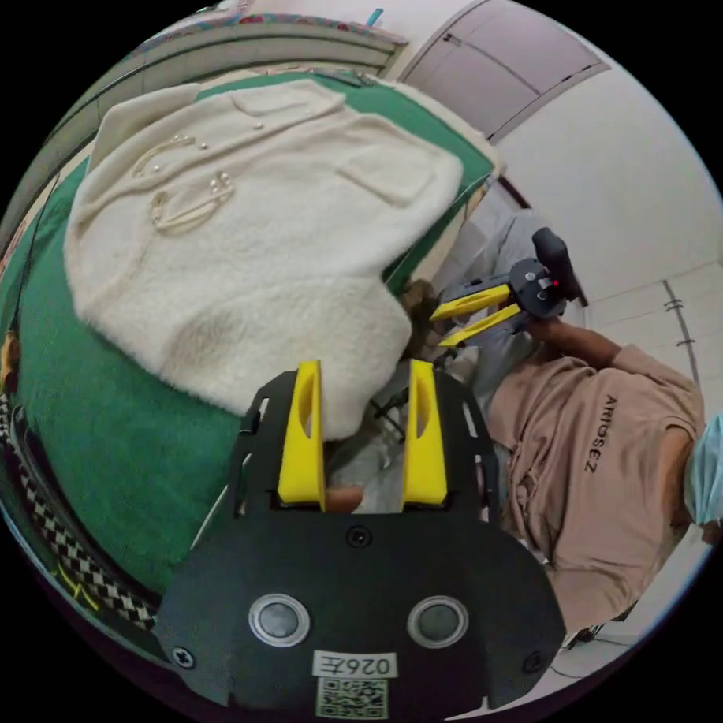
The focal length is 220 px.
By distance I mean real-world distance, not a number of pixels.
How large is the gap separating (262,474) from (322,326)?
0.127 m

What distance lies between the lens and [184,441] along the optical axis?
137 millimetres

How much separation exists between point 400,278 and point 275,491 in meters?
0.234

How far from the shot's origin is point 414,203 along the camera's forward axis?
0.253 meters

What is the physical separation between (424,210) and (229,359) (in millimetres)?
285

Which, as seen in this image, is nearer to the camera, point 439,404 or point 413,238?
point 439,404

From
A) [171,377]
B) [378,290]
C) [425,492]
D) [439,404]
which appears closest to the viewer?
[425,492]

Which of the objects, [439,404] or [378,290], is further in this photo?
[378,290]

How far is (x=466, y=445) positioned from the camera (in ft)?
0.244

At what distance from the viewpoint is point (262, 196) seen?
19.3 cm

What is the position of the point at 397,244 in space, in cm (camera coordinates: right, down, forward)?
(3.8, -12.4, 21.5)

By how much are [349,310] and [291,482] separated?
146mm

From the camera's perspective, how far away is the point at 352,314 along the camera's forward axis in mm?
184

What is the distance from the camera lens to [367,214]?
0.753 ft

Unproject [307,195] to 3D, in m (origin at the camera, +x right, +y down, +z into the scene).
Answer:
(-0.064, -0.194, 0.214)

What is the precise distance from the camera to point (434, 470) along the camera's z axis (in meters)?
0.067

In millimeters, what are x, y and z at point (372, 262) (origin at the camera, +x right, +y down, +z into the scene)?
(10, -94, 198)

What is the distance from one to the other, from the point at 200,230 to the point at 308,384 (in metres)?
0.201

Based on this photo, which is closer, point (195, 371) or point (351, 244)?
point (195, 371)

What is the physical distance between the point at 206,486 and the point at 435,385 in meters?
0.189

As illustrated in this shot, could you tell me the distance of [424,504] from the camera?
0.196 feet

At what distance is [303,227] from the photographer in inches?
7.80

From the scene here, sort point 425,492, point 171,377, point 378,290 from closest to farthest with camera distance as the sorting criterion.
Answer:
point 425,492 → point 171,377 → point 378,290
